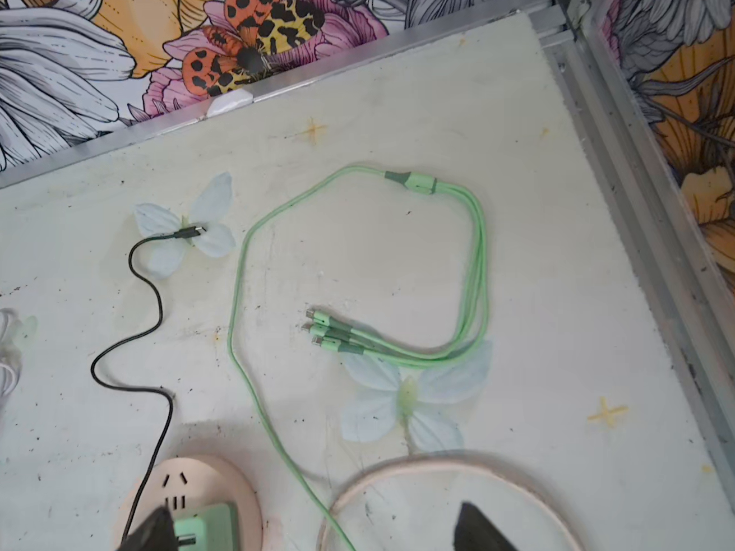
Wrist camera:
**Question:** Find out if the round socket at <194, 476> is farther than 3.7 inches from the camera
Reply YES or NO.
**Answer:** YES

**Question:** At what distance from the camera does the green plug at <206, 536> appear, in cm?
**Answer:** 18.0 centimetres

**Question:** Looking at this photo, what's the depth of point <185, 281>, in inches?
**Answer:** 12.6 inches

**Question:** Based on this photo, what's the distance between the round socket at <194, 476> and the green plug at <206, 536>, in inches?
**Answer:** 2.5 inches

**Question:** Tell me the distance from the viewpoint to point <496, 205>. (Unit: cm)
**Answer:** 31.3 centimetres

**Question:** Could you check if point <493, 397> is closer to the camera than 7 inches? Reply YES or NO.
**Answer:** NO

